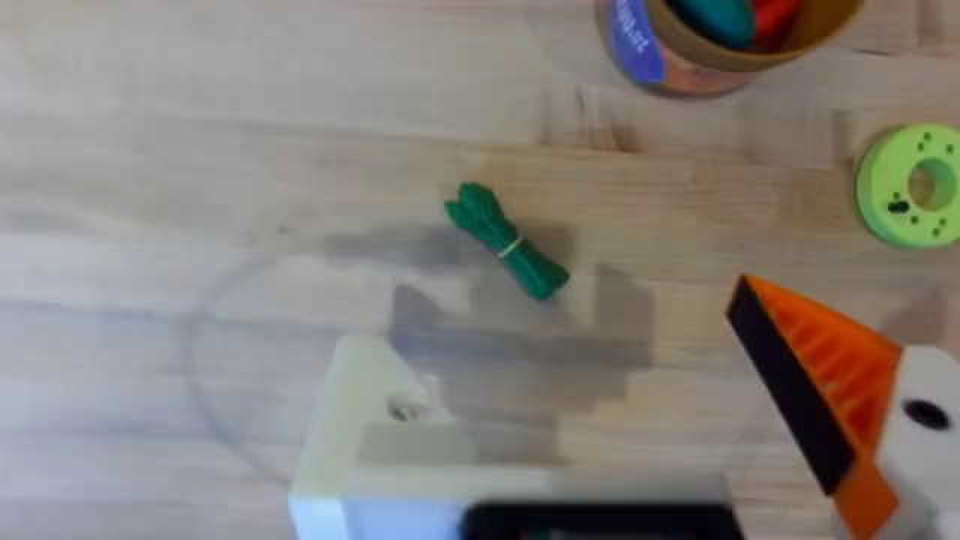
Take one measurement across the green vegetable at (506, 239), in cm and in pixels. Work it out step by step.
Actual span ~ 9.5 cm
Edges: (458, 193), (559, 289)
Span in pixels = sqrt((559 - 458)**2 + (289 - 193)**2) = 139 px
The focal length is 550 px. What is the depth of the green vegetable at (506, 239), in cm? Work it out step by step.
Distance from the camera = focal length * actual span / span in pixels = 550 * 9.5 / 139 = 37.6 cm
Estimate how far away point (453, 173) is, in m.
0.391
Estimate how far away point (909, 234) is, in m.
0.393
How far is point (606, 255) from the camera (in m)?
0.398
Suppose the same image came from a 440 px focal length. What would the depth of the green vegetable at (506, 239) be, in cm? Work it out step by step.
Distance from the camera = focal length * actual span / span in pixels = 440 * 9.5 / 139 = 30.1 cm
